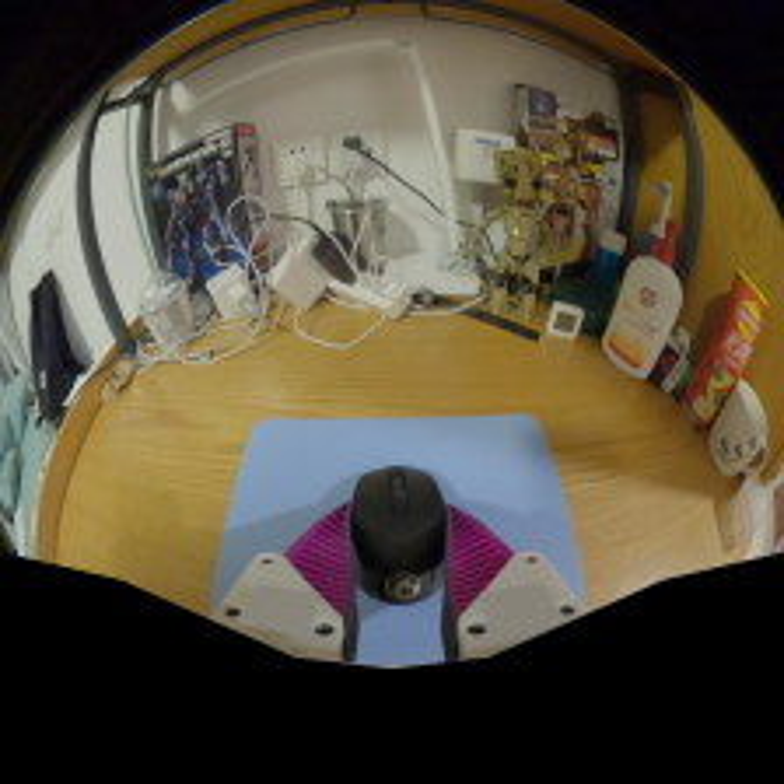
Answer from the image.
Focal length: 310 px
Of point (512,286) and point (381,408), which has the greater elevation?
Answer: point (512,286)
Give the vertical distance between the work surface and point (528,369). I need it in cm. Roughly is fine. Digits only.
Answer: 0
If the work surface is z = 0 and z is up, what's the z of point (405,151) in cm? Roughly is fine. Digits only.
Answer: 20
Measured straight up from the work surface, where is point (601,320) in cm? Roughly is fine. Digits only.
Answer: 3
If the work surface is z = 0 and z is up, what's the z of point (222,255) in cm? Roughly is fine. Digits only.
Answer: 8
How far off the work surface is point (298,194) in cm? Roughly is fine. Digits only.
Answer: 15
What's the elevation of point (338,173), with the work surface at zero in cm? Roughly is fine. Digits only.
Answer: 17
